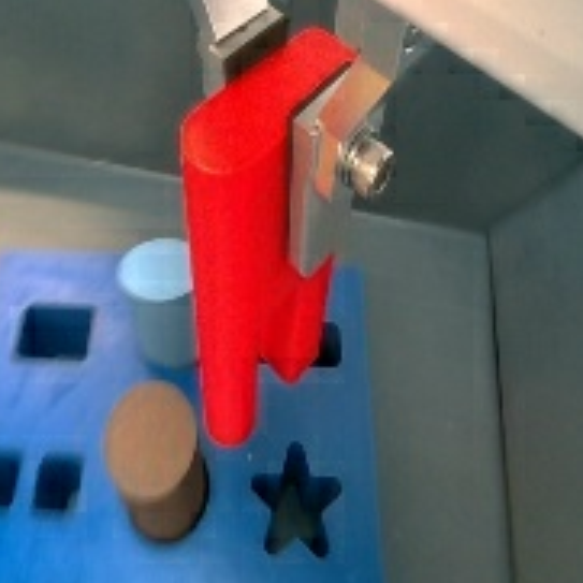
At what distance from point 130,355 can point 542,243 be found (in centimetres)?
28.3

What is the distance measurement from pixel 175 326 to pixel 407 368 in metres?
0.17

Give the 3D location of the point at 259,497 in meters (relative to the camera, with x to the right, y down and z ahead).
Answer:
(-0.017, 0.079, 0.254)

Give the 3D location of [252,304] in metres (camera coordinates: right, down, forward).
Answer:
(-0.011, 0.003, 0.140)

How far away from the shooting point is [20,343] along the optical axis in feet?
0.92

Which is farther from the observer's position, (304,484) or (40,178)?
(40,178)

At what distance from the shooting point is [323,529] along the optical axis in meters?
0.25

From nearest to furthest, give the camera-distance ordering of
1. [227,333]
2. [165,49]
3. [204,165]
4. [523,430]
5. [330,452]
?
1. [204,165]
2. [227,333]
3. [330,452]
4. [523,430]
5. [165,49]

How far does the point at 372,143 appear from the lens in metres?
0.11

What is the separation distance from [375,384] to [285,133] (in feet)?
0.79

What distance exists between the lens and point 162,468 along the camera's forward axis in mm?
204

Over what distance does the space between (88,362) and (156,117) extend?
168mm

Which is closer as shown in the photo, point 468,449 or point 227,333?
point 227,333

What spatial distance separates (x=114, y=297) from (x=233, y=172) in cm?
20.7

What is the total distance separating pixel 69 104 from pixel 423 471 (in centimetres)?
32.9

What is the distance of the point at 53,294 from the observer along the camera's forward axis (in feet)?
0.96

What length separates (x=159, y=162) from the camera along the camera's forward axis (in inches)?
15.83

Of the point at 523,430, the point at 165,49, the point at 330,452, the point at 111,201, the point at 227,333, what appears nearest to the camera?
the point at 227,333

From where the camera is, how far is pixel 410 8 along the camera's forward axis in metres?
0.08

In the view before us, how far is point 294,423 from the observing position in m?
0.27

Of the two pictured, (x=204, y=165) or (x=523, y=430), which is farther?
(x=523, y=430)

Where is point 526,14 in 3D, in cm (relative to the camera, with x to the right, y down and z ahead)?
(3.0, -2.7, 6.7)

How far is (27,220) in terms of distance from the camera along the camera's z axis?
376mm
